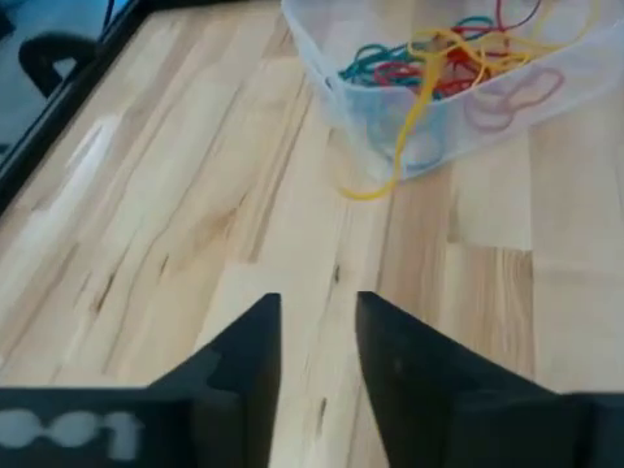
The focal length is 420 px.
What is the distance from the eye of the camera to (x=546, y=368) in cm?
20.0

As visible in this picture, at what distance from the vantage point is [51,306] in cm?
27.7

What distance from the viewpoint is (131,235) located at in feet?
0.98

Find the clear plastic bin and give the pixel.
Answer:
(463, 78)

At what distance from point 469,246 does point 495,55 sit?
164 millimetres

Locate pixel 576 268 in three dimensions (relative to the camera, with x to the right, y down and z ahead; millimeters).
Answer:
(135, 18, 224)

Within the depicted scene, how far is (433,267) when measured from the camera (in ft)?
0.79

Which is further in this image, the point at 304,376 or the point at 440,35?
the point at 440,35

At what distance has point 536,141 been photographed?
27.4cm

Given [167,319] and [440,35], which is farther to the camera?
[440,35]

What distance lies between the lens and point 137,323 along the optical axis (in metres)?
0.26

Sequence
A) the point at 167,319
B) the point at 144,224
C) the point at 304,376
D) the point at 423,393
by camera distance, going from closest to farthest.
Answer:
the point at 423,393 < the point at 304,376 < the point at 167,319 < the point at 144,224

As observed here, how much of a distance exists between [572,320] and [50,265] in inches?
13.08

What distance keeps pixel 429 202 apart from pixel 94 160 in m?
0.28

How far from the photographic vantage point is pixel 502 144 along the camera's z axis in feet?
0.91

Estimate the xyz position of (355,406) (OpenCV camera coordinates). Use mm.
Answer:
(21, 84, 205)

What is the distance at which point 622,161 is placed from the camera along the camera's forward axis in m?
0.25

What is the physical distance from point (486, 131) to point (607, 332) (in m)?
0.13
